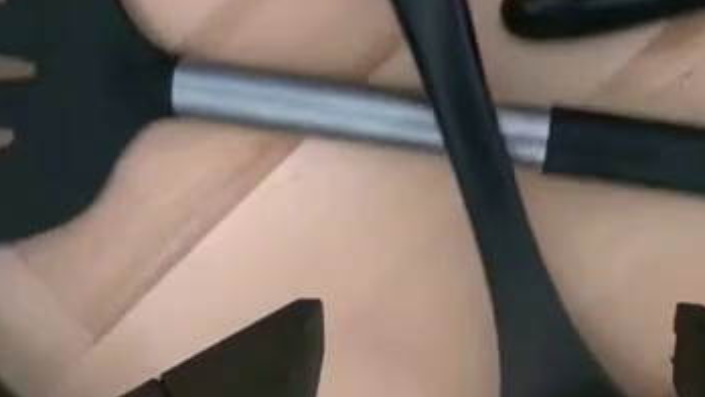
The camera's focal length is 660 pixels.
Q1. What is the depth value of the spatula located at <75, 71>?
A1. ~20.0 cm.

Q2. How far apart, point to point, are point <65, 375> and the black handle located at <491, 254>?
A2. ~14.9 cm.

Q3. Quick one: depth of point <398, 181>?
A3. ~19.3 cm.

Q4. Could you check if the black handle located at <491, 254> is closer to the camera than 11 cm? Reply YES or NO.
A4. NO.

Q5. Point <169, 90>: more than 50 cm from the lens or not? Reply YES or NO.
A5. NO.

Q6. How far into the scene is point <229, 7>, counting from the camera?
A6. ~19.7 cm.

